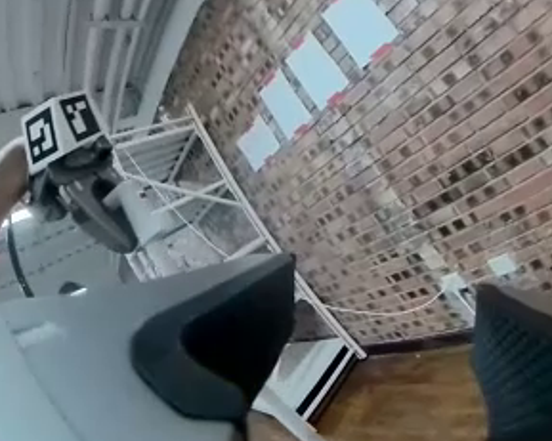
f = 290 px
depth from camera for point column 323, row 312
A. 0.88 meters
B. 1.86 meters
B
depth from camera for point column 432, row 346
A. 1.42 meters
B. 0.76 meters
A
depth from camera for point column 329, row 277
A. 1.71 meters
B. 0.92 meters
A
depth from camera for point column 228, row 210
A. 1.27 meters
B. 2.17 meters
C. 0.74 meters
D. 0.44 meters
B
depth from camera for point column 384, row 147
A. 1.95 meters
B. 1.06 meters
B
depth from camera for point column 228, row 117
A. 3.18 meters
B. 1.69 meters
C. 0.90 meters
B
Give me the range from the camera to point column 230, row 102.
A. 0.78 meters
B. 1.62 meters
B
